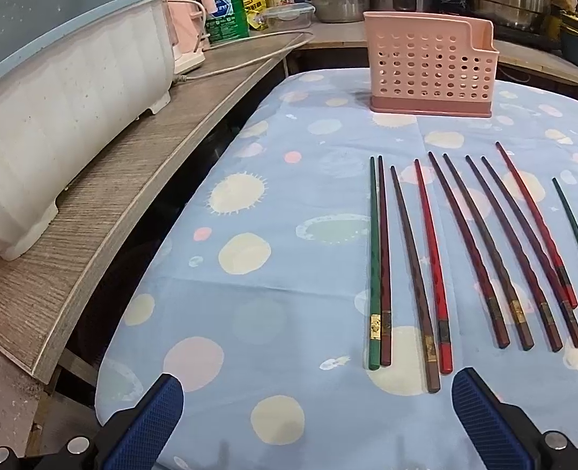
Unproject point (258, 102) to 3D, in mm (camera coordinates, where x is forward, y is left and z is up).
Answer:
(587, 61, 251)

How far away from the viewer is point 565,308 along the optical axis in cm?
18.8

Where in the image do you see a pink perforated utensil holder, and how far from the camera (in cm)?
(429, 65), 37.8 cm

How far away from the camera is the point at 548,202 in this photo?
0.274 metres

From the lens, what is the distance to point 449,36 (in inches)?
13.42

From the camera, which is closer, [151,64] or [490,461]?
[490,461]

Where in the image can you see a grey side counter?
(126, 218)

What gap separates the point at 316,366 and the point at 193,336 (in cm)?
10.1

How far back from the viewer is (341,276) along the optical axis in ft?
0.852

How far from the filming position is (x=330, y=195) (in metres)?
0.331

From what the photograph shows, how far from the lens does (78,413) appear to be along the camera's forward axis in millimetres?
273

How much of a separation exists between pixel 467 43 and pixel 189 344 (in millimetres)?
477

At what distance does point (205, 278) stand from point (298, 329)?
0.334 feet

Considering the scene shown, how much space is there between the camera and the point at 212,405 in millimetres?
202

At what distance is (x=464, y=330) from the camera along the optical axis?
0.205 meters

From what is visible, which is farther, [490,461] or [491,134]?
[491,134]

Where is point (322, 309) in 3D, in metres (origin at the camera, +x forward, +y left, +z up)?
(0.242, -0.025, -0.056)

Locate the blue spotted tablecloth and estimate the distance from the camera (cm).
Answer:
(260,304), 25.6 cm

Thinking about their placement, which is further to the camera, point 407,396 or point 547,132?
point 547,132

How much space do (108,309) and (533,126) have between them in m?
0.786
